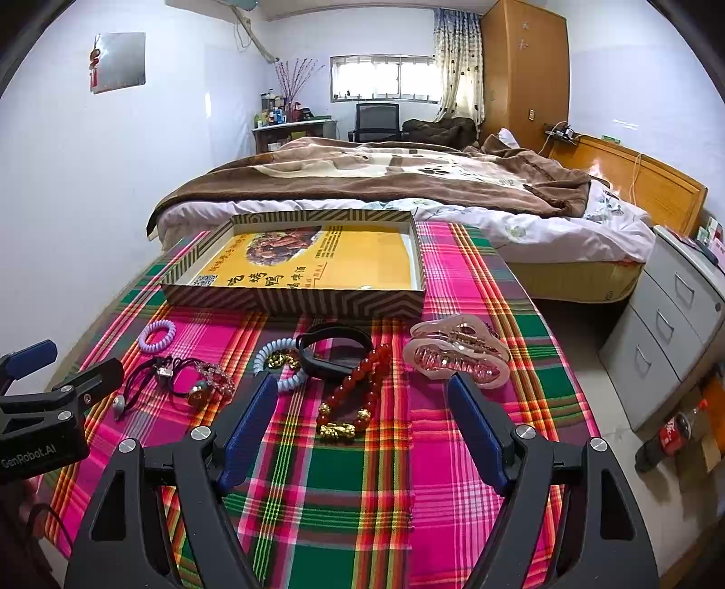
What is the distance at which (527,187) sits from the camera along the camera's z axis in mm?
1009

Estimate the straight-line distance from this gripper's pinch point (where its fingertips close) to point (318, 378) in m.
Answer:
0.101

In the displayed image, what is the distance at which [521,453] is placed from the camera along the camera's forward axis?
0.207 feet

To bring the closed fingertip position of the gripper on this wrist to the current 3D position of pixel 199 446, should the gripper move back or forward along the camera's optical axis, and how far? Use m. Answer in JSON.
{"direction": "back", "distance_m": 0.066}

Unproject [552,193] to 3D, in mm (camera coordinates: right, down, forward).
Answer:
(807, -466, 899)

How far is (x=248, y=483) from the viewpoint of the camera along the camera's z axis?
0.500 feet

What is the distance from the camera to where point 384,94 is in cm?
228.6

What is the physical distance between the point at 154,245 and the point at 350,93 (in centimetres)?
238.4

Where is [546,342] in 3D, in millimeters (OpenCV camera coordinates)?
(199, 41, 248)

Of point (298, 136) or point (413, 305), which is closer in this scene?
point (413, 305)

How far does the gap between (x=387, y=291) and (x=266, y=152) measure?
2.791 metres

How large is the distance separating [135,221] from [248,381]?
1571mm

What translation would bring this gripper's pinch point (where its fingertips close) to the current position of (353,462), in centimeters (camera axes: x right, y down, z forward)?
(-0.6, 7.3, 4.1)

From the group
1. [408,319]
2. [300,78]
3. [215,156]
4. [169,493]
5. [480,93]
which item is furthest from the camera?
[300,78]

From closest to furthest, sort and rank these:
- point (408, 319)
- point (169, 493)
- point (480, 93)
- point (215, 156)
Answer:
point (169, 493) → point (408, 319) → point (215, 156) → point (480, 93)

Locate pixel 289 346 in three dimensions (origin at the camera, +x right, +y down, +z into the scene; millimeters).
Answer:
(-64, 39, 245)

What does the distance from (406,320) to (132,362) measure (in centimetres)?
31.2

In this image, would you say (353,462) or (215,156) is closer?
(353,462)

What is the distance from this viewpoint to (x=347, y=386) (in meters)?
0.203

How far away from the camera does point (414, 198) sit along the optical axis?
0.734 meters

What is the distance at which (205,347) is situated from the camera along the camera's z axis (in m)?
0.256

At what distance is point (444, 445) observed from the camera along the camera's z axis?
6.95 inches

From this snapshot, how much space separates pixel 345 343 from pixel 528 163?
1.678 metres

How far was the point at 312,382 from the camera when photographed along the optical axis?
0.226 metres

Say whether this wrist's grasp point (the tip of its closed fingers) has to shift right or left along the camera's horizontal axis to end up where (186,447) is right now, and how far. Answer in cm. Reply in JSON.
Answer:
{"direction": "left", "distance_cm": 5.2}

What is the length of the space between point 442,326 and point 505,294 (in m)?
0.153

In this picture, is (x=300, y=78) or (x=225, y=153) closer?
(x=225, y=153)
